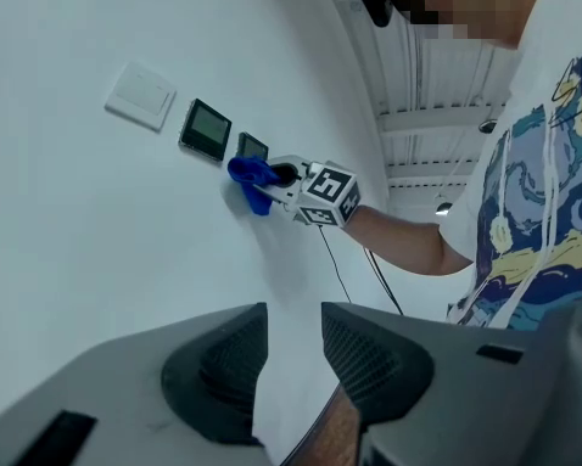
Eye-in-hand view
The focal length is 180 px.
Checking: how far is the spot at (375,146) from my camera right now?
around 2.261 meters

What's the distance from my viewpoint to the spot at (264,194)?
around 0.338 meters

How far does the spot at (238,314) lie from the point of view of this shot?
around 0.082 meters

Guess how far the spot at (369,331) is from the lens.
around 0.067 meters

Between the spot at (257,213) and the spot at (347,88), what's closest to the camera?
the spot at (257,213)

